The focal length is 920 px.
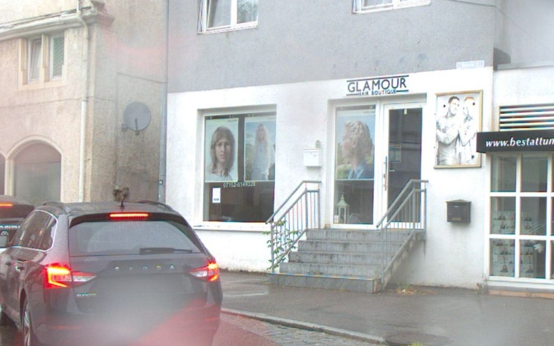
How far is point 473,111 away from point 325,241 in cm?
340

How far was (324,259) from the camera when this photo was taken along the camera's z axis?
16.2 metres

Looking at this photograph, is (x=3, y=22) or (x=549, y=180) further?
(x=3, y=22)

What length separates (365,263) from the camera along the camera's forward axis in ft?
51.3

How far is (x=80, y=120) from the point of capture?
72.9 ft

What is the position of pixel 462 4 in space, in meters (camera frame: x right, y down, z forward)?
(3.24, -2.80, 16.16)

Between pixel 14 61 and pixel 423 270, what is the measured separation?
42.3 feet

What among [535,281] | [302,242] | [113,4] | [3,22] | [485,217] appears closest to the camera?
[535,281]

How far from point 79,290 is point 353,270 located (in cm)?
811

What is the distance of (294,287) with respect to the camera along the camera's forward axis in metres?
15.8

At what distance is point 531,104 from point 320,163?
4.19m

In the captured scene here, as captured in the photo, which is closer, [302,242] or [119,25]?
[302,242]

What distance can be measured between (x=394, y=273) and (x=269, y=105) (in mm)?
4525

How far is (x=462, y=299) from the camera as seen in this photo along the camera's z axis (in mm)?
15825

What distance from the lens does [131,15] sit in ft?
75.7

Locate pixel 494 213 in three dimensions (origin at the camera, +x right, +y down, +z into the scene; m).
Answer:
(3.63, 0.64, 15.24)

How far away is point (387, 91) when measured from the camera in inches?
667

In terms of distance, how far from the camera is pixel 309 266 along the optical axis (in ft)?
52.7

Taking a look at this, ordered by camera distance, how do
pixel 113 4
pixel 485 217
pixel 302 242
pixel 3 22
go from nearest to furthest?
pixel 485 217, pixel 302 242, pixel 113 4, pixel 3 22

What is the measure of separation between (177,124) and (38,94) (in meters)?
5.12

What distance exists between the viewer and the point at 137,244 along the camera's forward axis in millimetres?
8210

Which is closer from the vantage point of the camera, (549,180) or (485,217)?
(485,217)

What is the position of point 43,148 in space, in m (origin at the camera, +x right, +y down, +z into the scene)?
(-5.81, -0.57, 23.38)
